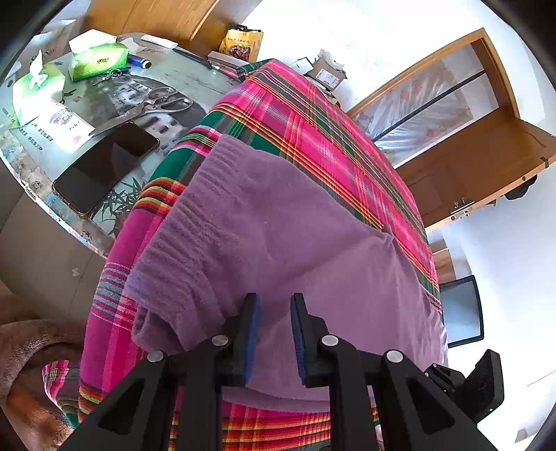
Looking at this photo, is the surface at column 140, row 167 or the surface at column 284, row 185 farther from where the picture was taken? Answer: The surface at column 140, row 167.
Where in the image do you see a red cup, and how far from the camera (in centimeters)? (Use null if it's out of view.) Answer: null
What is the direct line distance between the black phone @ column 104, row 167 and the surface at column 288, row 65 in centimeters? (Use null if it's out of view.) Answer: 126.1 cm.
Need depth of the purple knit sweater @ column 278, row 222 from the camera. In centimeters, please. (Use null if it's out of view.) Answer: 15.5 cm.
